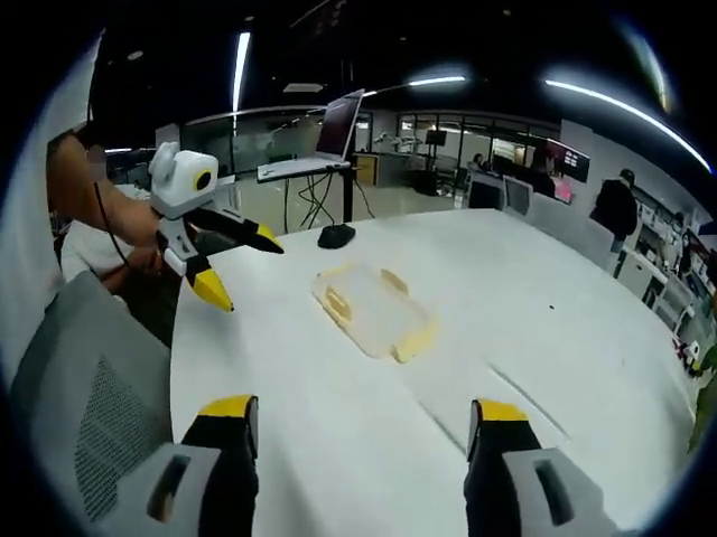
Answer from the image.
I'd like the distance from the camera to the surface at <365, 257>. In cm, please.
45.5

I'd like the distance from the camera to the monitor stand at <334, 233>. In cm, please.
48.8

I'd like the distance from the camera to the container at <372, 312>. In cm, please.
32.2

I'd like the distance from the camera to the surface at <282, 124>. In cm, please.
433.8

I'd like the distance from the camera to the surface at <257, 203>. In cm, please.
313.5

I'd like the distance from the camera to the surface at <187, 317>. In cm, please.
29.1

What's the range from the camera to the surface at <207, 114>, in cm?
340.8

